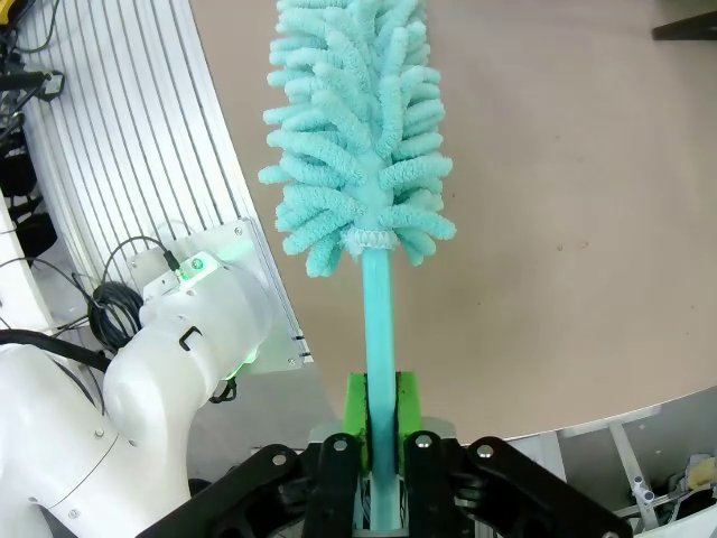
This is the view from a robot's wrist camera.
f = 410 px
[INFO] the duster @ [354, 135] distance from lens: 4.6 inches
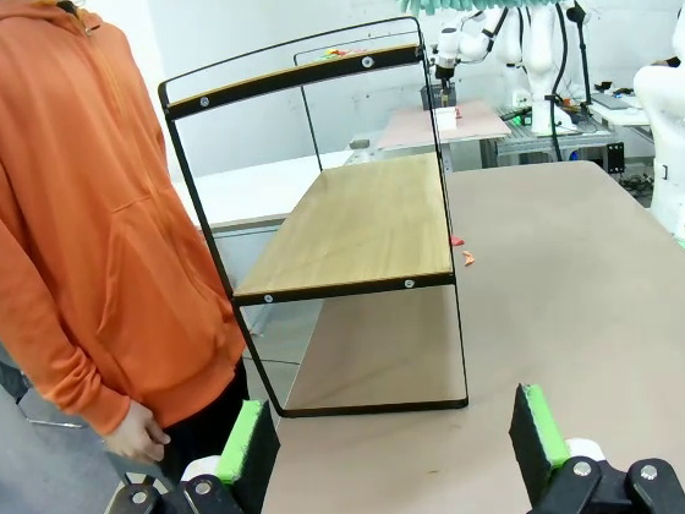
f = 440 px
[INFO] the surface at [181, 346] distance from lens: 23.4 inches
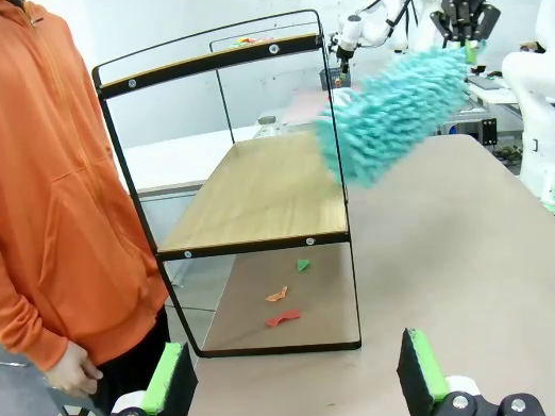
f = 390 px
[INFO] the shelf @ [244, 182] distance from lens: 20.7 inches
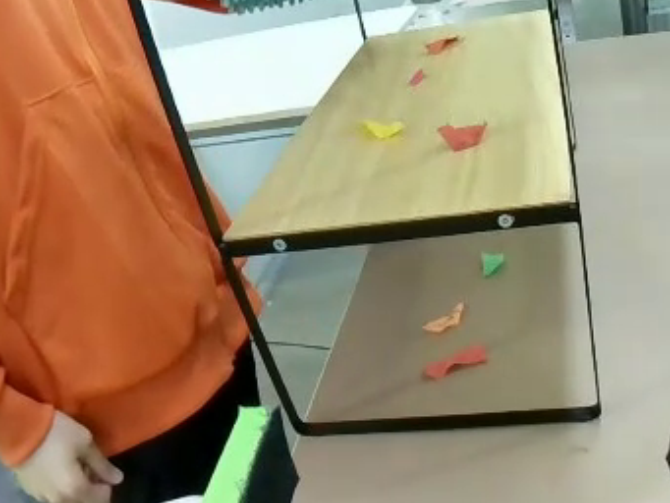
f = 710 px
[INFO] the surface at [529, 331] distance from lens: 20.3 inches
